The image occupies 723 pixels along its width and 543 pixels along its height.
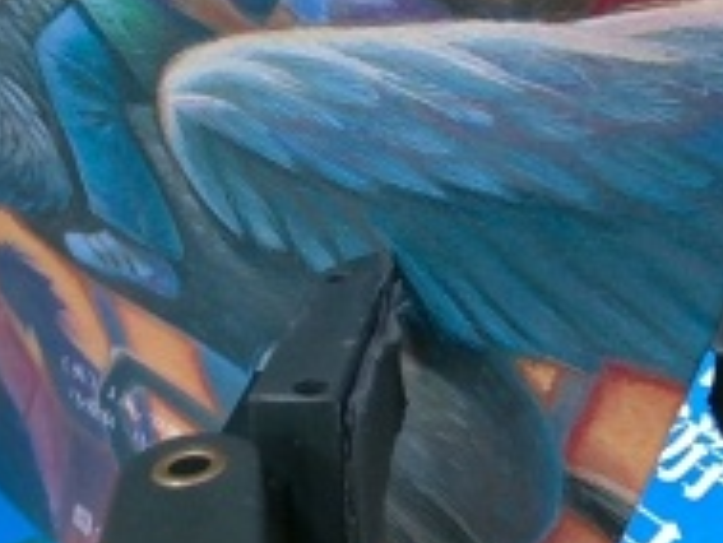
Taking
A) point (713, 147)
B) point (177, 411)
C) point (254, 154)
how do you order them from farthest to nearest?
point (177, 411)
point (254, 154)
point (713, 147)

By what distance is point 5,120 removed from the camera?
0.492ft

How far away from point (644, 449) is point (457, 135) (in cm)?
4.0

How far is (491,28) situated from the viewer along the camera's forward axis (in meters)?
0.08

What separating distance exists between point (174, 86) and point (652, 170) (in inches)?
2.46

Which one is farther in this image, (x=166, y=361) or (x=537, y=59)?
(x=166, y=361)

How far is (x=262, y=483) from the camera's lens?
0.220 ft

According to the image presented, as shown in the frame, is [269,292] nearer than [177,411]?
Yes

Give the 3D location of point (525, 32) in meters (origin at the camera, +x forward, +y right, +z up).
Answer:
(0.079, 0.016, 0.023)

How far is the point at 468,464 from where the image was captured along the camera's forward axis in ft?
0.35

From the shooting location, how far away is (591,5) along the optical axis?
0.07 m

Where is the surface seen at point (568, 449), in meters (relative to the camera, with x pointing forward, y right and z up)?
(0.094, 0.024, -0.021)

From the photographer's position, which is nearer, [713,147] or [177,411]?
[713,147]

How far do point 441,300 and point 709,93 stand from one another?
0.04 m

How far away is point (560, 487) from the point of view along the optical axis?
0.316 feet

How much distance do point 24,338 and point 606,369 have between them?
0.456 feet

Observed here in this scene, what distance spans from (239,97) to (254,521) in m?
0.05

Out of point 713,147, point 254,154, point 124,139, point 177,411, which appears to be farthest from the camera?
point 177,411

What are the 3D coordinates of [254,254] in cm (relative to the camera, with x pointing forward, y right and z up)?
(11.0, -1.3, 0.2)

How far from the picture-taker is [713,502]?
22.3cm

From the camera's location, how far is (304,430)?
0.07 m

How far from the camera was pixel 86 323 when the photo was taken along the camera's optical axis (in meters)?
0.17

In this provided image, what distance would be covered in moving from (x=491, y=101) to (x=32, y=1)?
8.3 centimetres
